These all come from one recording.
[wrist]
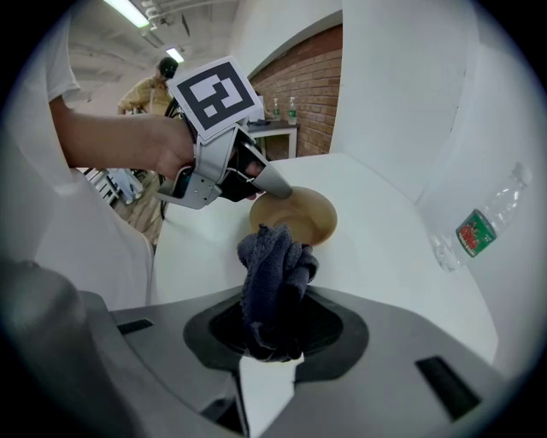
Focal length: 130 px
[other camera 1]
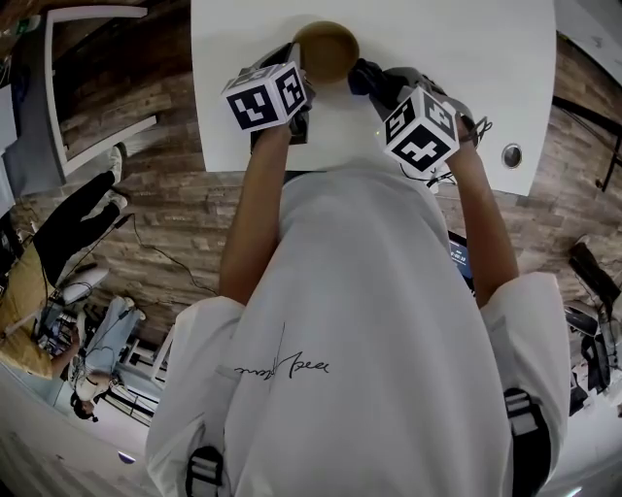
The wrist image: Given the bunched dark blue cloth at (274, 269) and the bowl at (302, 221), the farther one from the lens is the bowl.
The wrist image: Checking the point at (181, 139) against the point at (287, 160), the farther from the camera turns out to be the point at (287, 160).
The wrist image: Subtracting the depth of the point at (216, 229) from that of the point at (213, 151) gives -0.106m.
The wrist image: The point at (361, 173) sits 0.332m from the camera.
